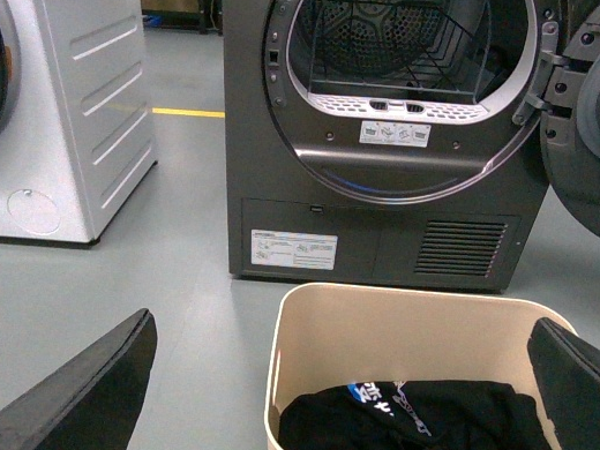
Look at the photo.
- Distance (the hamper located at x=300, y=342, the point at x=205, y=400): 20 cm
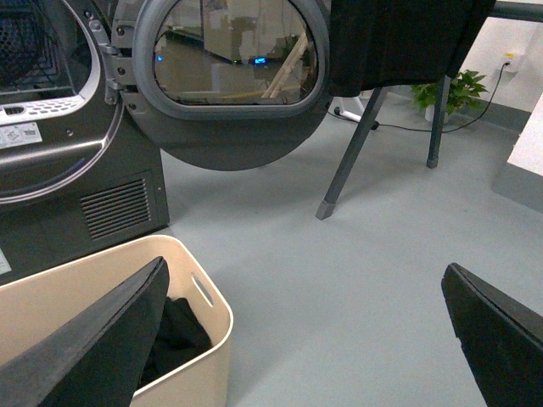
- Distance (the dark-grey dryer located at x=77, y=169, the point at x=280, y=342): 60 cm
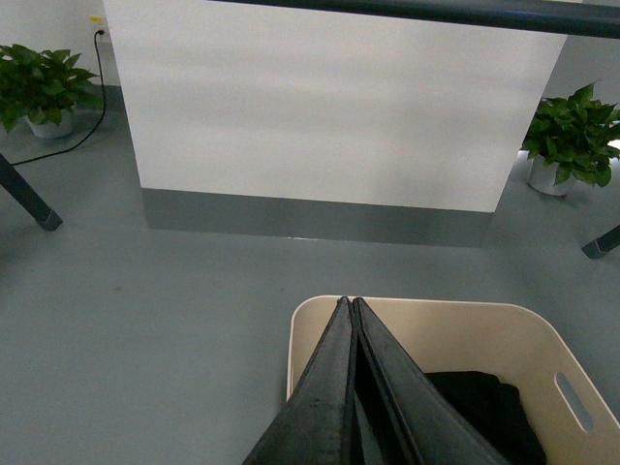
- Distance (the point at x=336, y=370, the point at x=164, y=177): 94 cm
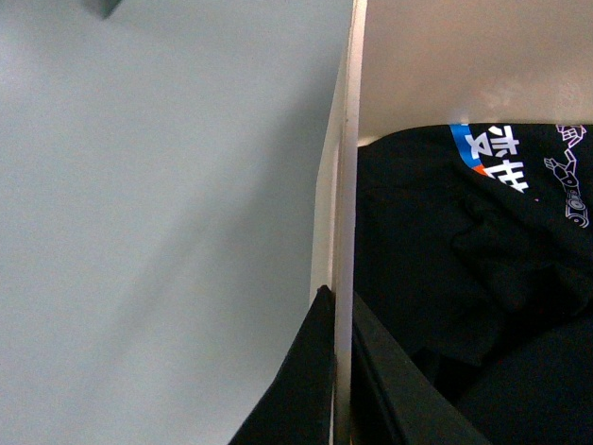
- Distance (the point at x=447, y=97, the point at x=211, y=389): 26 cm
